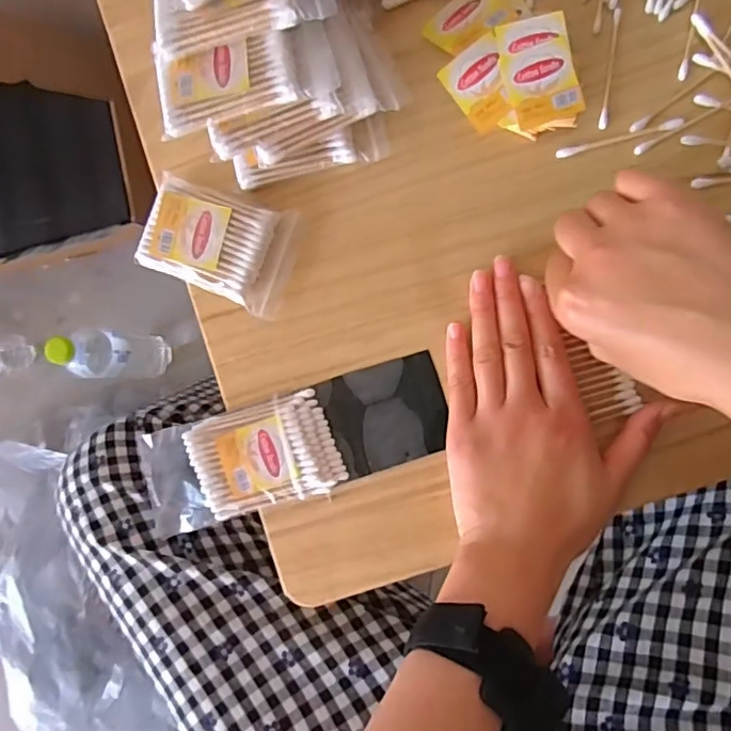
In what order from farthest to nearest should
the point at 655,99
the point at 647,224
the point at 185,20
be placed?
the point at 655,99 > the point at 185,20 > the point at 647,224

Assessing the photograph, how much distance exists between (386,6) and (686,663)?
420mm

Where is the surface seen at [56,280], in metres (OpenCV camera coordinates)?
(-0.478, -0.133, 0.960)

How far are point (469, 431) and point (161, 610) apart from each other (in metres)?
0.242

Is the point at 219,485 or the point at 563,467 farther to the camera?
the point at 219,485

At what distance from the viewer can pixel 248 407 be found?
37.2cm

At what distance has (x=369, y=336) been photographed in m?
0.367

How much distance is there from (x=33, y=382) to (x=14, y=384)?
29mm

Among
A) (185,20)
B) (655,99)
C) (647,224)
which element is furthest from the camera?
(655,99)

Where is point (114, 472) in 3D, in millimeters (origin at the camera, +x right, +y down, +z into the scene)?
(-179, 77, 443)

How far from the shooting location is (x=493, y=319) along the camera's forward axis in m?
0.340

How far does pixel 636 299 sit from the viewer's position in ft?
0.823

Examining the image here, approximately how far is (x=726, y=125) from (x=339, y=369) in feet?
0.866

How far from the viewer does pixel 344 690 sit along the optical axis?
0.375 metres

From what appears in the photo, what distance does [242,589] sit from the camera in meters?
0.406

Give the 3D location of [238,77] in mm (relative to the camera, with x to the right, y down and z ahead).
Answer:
(-65, -149, 314)

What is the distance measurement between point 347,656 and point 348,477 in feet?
0.381

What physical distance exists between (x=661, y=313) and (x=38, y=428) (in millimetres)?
880

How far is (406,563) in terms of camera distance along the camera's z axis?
35.8 cm

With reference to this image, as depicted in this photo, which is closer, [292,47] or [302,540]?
[292,47]

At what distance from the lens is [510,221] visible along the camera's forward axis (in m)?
0.351

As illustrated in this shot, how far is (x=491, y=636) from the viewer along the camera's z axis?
27.6cm

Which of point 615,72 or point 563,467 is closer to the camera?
point 563,467
